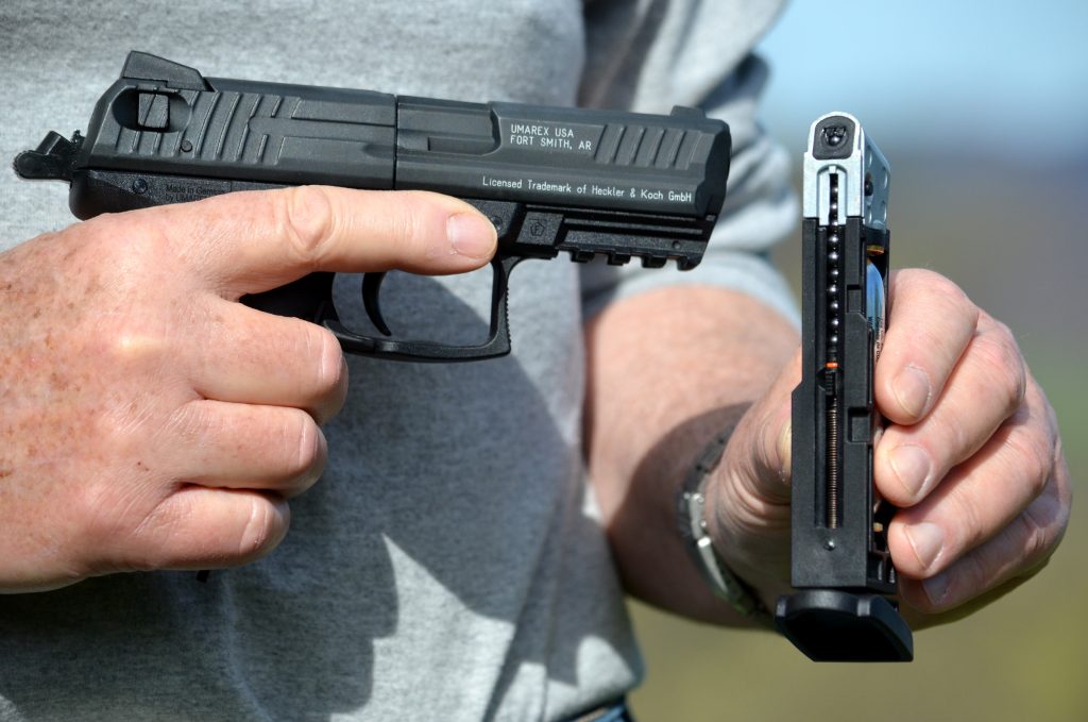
What would the pistol located at <401, 149> measure tip to tip?

7.5 inches

Checking: how far is the wristwatch from my camera right now?

19.6 inches

Give the 3D distance separating the pistol located at <401, 149> and the wristwatch located at <703, 540>.

6.2 inches

